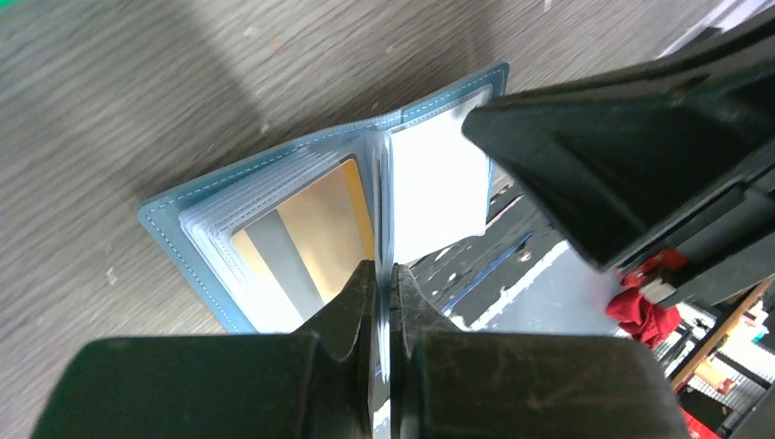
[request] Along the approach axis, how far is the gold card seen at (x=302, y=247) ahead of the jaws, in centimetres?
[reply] 1.9 cm
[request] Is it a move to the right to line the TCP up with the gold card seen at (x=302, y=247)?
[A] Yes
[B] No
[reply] B
